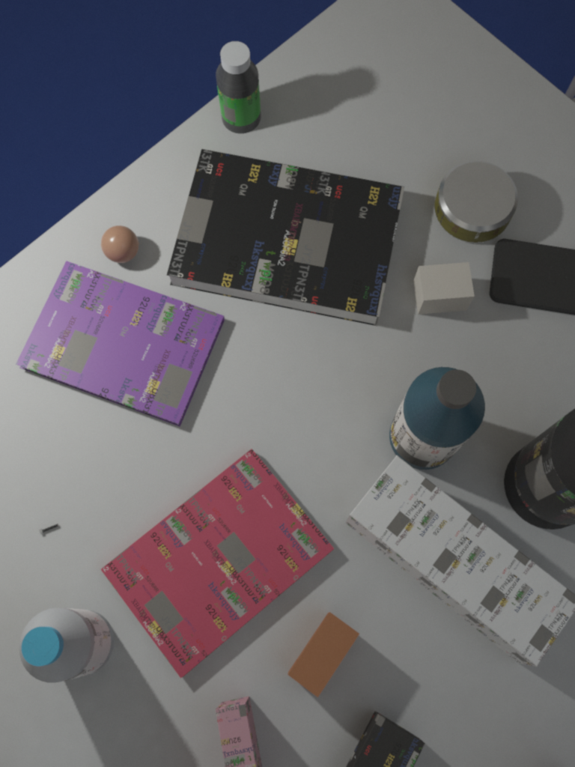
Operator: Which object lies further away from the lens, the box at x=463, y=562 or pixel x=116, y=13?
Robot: Pixel x=116, y=13, it's more distant.
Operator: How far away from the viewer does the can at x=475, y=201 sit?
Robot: The depth is 34.1 inches.
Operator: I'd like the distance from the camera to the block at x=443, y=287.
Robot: It's roughly 32.8 inches from the lens.
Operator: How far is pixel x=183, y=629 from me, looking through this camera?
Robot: Pixel x=183, y=629 sits about 30.1 inches away.
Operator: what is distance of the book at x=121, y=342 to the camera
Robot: Around 33.3 inches.
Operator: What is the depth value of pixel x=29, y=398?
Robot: Estimated at 33.2 inches.
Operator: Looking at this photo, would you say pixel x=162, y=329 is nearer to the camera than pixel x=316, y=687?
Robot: No
